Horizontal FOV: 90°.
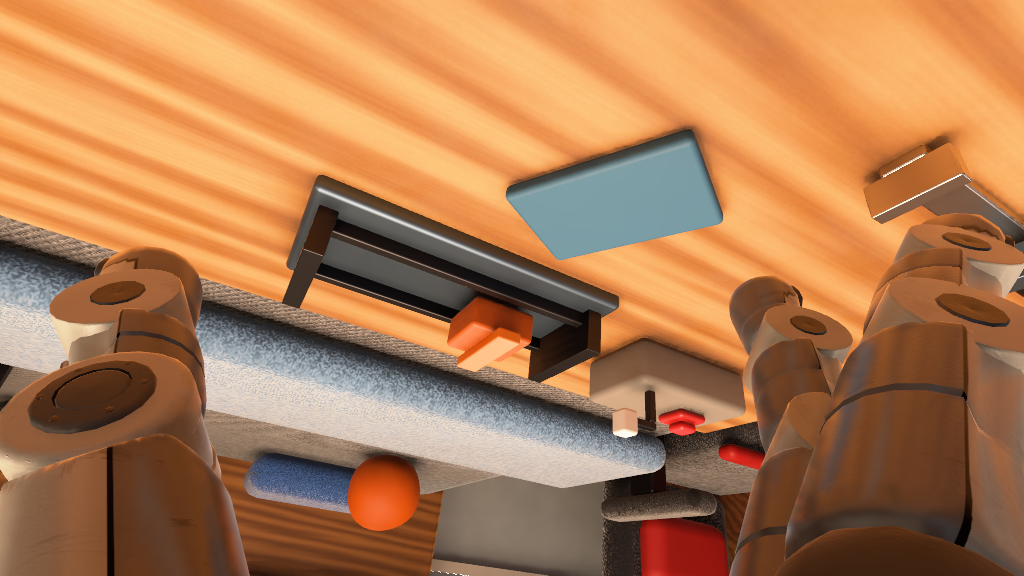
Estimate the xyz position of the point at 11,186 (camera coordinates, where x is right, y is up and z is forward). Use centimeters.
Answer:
(-38.7, 7.9, 40.1)

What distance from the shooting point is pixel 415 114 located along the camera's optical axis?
0.30m

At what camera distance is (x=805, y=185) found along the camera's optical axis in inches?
12.29

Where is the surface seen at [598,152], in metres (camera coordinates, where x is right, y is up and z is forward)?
(0.051, 0.080, 0.307)

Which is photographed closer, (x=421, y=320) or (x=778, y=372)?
(x=778, y=372)

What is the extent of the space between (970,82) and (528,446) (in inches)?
34.59

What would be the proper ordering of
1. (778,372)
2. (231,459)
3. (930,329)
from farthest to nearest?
(231,459) > (778,372) > (930,329)

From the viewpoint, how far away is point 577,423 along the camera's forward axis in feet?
3.29

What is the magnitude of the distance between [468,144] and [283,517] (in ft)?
7.28

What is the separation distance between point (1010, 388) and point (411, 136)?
11.52 inches

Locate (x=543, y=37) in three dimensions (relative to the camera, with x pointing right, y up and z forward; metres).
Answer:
(0.015, 0.120, 0.248)

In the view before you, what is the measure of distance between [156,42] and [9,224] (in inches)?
22.79

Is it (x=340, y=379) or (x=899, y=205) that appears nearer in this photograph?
(x=899, y=205)

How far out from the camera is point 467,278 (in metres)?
0.41

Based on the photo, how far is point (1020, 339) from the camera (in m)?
0.08

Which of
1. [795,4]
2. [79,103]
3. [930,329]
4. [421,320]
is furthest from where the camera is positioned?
[421,320]

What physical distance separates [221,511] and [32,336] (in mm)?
942

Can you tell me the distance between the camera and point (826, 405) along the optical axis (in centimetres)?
10.7

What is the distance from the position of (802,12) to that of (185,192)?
1.324 feet

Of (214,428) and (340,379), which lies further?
(214,428)

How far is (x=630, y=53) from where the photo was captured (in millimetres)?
250

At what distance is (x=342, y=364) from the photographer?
824 millimetres

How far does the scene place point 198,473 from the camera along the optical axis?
84 mm
